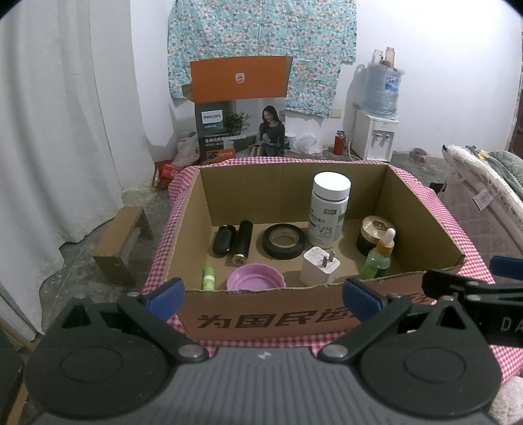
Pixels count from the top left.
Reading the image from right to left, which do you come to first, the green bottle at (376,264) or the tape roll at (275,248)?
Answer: the green bottle
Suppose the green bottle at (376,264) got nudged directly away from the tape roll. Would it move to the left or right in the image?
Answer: right
